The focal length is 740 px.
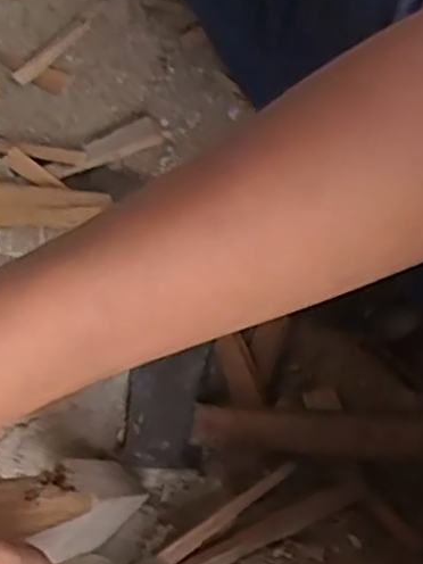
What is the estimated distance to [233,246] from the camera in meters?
0.190

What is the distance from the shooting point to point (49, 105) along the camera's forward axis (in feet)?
2.274

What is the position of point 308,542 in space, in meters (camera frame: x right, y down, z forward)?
(0.072, 0.193, 0.538)

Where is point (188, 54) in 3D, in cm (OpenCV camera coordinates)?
(-2.0, -21.2, 70.3)

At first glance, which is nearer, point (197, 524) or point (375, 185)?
point (375, 185)

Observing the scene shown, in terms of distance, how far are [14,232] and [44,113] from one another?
11.9 cm

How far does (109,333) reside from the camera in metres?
0.183

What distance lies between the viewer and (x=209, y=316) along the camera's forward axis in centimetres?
20.2

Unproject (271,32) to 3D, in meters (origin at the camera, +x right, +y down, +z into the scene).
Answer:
(0.046, -0.187, 0.562)

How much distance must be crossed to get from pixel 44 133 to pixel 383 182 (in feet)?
1.760

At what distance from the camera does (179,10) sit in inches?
27.68

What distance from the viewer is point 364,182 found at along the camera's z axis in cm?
19.6

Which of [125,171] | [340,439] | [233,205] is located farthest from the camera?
[125,171]

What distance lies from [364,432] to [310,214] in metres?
0.348

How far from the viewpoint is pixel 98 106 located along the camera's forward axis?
69.4 cm

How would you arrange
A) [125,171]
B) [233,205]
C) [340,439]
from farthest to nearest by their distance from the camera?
[125,171], [340,439], [233,205]

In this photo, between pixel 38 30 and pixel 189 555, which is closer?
pixel 189 555

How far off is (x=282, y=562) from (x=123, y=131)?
38.2cm

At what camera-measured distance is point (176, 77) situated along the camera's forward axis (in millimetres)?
688

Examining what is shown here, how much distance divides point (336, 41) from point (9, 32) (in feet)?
1.123

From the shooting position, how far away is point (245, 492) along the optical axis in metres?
0.561

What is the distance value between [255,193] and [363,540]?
0.414 meters

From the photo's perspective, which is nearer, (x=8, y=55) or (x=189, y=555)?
(x=189, y=555)
